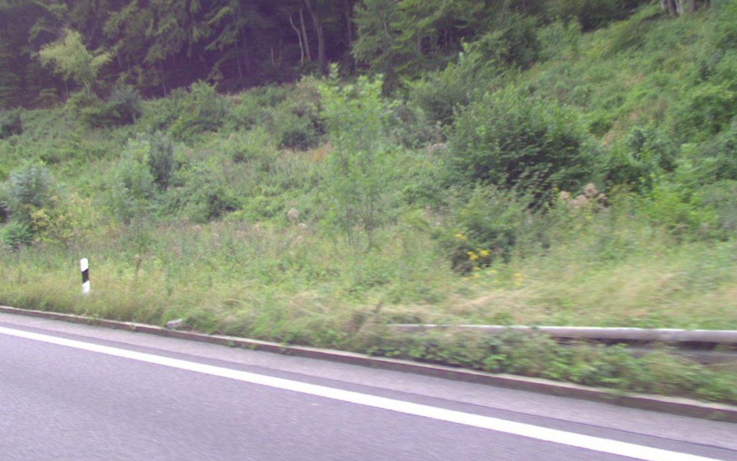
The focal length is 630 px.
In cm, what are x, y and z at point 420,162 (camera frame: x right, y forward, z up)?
(240, 3073, 316)

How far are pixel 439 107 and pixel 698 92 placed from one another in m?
13.3

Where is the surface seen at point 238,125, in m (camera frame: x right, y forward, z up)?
(-12.71, 60.09, 9.97)

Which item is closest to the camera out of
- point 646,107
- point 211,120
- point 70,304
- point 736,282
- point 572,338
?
point 572,338

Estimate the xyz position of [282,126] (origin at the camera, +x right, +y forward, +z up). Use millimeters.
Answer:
(-6713, 48363, 7838)

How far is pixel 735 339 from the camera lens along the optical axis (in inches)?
231

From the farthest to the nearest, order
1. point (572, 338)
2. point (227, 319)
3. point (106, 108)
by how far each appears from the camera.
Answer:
point (106, 108) → point (227, 319) → point (572, 338)

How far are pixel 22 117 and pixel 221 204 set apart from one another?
2025 inches

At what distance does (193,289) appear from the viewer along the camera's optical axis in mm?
11702

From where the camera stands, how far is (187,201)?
37265 mm

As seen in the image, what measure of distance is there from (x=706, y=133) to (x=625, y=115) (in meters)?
4.63

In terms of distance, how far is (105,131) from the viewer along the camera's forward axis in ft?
201

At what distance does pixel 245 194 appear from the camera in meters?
34.3

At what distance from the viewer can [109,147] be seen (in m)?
59.9

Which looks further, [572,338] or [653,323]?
[572,338]

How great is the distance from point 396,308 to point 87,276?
27.7ft

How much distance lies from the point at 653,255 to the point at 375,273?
15.1ft

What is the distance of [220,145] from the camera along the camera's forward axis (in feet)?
168

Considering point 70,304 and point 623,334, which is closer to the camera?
point 623,334

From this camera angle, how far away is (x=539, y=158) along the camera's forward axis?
925 inches

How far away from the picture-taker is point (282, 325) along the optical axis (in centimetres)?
844

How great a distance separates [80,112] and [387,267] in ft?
190

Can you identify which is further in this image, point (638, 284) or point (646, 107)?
point (646, 107)
